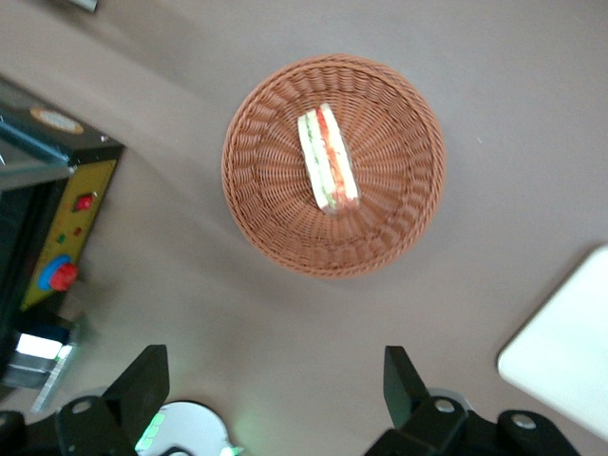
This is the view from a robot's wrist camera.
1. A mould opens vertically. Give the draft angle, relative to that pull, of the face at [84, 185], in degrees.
about 1°
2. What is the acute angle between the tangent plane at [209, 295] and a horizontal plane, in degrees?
about 0°
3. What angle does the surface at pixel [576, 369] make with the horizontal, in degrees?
about 1°
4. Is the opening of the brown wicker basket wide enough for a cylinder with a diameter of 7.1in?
yes
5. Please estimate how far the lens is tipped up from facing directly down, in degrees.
about 16°
